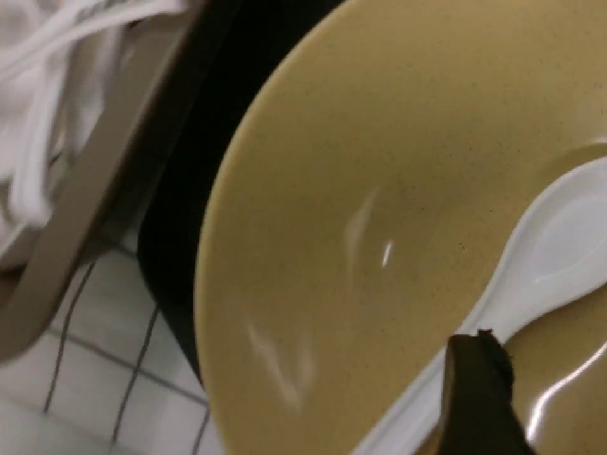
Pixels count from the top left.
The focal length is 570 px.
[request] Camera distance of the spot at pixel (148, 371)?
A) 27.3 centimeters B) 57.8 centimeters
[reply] A
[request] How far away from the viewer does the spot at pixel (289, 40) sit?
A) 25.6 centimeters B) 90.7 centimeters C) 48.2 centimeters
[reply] A
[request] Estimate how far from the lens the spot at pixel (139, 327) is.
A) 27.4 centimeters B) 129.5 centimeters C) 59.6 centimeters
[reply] A
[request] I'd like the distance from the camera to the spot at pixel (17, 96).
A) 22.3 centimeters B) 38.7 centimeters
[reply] A
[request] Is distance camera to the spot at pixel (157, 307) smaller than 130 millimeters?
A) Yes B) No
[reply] B
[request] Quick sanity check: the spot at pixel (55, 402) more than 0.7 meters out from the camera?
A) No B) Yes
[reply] A
